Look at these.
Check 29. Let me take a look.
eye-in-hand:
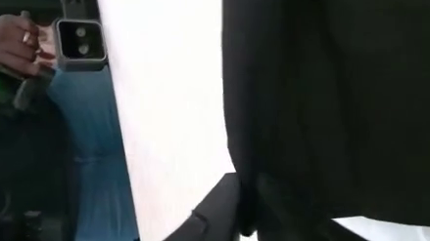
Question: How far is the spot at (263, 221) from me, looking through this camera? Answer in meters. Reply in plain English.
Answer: The camera depth at the spot at (263, 221) is 0.092m.

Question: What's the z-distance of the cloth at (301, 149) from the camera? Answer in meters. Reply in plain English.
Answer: The cloth at (301, 149) sits 0.130m from the camera.

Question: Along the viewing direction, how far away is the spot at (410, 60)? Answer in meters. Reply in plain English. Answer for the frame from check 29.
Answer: The depth of the spot at (410, 60) is 0.106m.

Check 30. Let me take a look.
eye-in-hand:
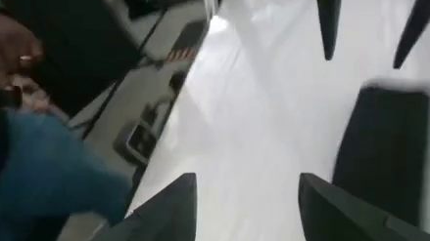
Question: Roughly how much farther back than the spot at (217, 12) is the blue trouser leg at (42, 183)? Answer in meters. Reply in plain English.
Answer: Measured from the camera, the blue trouser leg at (42, 183) sits behind the spot at (217, 12) by 0.204m.

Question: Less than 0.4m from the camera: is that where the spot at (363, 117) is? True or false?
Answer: True.

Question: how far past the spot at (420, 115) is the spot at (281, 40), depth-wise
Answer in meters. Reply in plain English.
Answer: The depth gap between the spot at (420, 115) and the farther spot at (281, 40) is 0.187m.

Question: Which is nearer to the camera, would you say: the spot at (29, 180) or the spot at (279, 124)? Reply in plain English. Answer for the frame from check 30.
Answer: For the spot at (29, 180) versus the spot at (279, 124), closer to the camera is the spot at (279, 124).

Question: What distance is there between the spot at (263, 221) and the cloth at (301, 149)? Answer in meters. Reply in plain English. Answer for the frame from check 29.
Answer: Measured in 3D, the distance from the spot at (263, 221) to the cloth at (301, 149) is 0.048m.

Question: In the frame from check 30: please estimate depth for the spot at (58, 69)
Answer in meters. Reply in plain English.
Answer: In camera coordinates, the spot at (58, 69) has a depth of 2.397m.

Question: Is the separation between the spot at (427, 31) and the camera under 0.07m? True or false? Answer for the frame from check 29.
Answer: False.

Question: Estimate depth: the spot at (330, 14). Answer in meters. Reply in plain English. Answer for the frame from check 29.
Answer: From the lens, the spot at (330, 14) is about 0.125m away.

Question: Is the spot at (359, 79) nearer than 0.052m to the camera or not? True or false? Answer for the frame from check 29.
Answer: False.

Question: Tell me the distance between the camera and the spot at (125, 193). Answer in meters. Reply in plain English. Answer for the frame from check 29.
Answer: The z-distance from the camera to the spot at (125, 193) is 0.857m.

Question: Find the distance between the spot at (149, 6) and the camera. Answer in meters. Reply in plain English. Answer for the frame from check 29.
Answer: The spot at (149, 6) appears at a camera distance of 0.251m.

